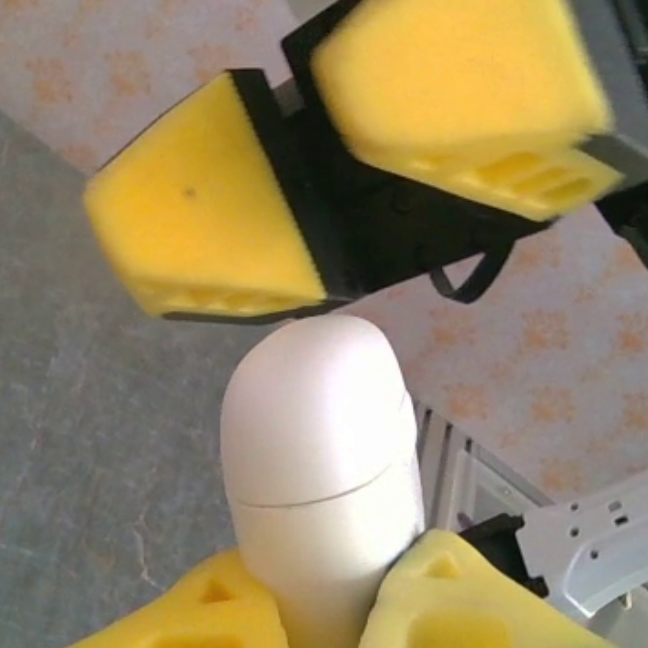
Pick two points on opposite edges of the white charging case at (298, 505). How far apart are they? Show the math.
True size ≈ 2.4 cm
Edge pixels: (231, 514), (421, 491)
Apparent size = √((421 - 231)² + (514 - 491)²) = 191 px
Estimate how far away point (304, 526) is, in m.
0.08
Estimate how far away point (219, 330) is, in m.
0.69
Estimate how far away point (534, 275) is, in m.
0.72
